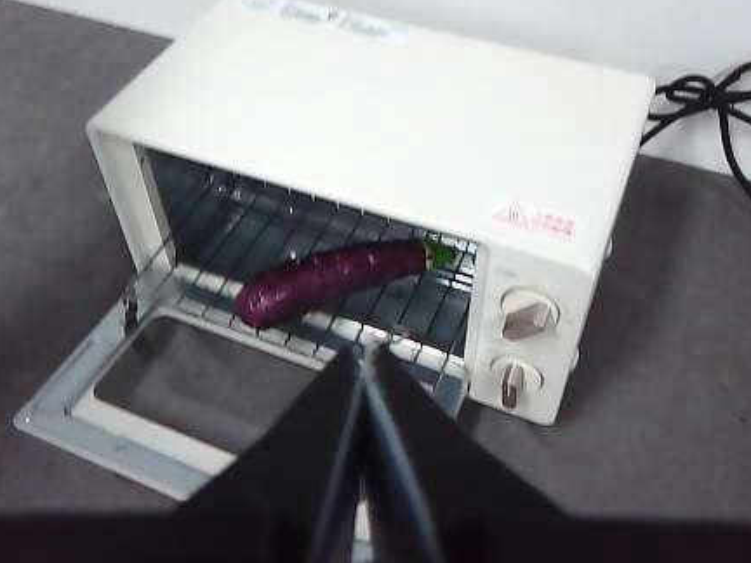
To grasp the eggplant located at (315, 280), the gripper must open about 1.3in.
